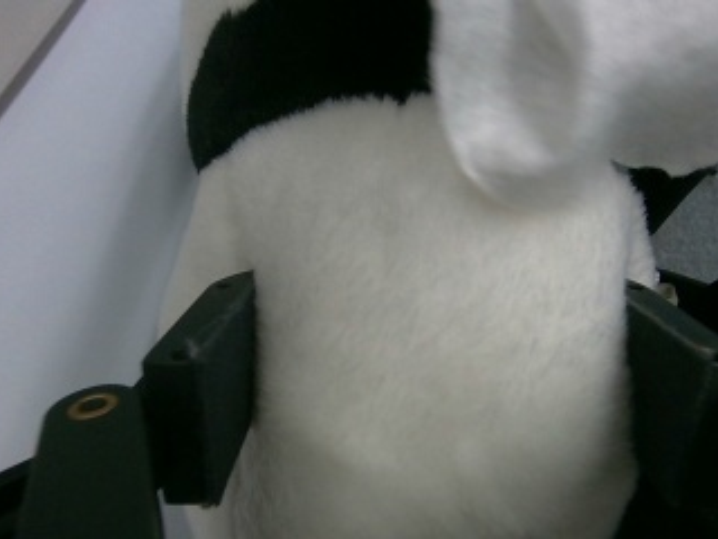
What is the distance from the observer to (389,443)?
80mm

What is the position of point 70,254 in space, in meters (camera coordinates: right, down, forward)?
(-0.114, -0.006, 0.197)

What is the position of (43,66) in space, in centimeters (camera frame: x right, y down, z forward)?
(-15.0, -9.7, 23.6)

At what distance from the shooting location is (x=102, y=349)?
183 mm

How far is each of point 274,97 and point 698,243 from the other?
4.292ft

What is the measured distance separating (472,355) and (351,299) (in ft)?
0.103

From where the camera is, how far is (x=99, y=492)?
50 mm

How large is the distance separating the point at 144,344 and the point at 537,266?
152 mm

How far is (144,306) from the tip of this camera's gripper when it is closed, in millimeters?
126

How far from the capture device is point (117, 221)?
8.12 inches

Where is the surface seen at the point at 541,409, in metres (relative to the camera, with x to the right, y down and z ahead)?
(0.029, 0.023, 0.077)

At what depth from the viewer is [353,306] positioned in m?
0.101

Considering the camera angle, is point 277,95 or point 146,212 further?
point 146,212

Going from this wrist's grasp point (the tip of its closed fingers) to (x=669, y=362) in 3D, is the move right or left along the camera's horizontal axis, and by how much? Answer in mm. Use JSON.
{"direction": "right", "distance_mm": 32}

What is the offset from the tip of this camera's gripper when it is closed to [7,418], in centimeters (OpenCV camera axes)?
(-13.3, 4.3, 5.5)

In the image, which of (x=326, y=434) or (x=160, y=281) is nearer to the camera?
(x=326, y=434)

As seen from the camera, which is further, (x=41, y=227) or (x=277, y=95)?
(x=41, y=227)

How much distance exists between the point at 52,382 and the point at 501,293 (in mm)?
162

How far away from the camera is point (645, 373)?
7.7cm

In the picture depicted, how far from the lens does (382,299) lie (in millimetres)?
99

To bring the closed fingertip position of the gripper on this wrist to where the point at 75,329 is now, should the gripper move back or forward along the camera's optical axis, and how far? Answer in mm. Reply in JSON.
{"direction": "forward", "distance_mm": 71}

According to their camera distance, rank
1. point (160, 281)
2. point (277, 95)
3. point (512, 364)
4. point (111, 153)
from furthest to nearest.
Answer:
1. point (111, 153)
2. point (160, 281)
3. point (277, 95)
4. point (512, 364)

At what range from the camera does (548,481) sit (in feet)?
0.256

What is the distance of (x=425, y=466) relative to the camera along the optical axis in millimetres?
79

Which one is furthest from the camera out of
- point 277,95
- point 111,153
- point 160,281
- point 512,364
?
point 111,153
